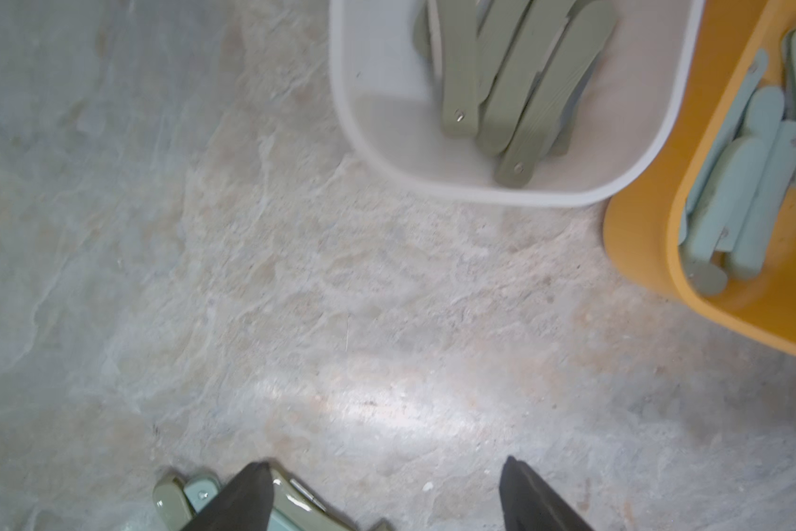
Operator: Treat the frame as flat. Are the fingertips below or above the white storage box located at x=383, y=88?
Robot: The fingertips appear below the white storage box located at x=383, y=88 in the frame.
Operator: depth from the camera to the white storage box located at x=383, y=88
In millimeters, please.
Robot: Around 193 millimetres.
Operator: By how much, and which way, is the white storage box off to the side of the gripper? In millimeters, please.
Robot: For the white storage box: 4 millimetres to the left.
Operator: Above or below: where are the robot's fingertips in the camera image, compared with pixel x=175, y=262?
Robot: In the camera image, the robot's fingertips are below pixel x=175, y=262.
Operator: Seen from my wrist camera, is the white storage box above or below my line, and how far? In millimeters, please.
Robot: A correction of 104 millimetres up.
